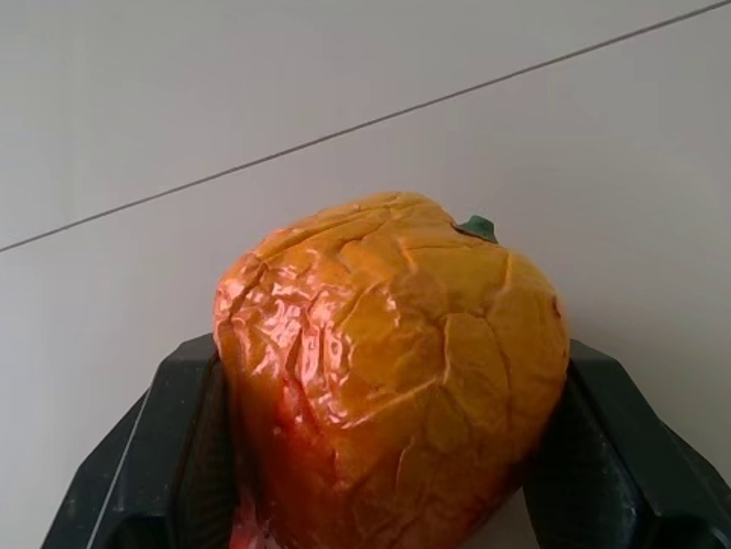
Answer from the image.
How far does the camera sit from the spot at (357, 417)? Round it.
6 cm
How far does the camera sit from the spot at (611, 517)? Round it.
7 cm
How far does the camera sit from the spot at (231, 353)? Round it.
8 cm
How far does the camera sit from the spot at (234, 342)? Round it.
8 cm
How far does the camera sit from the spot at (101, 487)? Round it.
6 cm
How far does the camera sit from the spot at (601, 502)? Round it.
7 cm
